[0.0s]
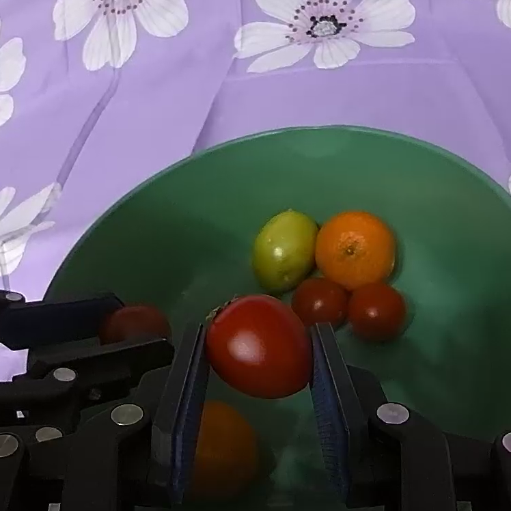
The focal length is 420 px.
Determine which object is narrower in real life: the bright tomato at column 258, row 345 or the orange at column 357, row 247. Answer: The bright tomato.
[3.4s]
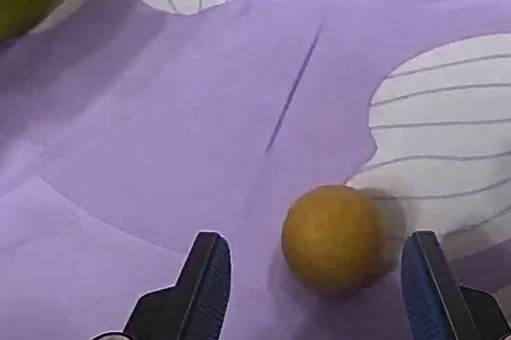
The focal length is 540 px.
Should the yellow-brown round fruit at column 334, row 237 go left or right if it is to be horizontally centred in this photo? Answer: Left.
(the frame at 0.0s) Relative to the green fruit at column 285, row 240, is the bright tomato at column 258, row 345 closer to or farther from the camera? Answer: Closer.
